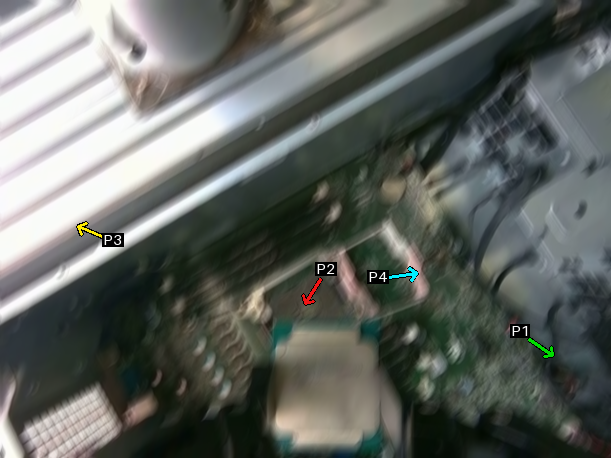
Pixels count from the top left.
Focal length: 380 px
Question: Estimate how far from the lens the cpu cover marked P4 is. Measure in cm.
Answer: 31.6 centimeters

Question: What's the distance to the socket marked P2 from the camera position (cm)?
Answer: 31.7 centimeters

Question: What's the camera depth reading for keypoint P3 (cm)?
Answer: 35.2 centimeters

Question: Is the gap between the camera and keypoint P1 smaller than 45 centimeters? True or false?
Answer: true

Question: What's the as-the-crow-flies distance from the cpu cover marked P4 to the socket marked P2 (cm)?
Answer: 9.6 centimeters

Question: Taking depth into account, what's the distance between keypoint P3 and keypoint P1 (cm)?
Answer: 43.0 centimeters

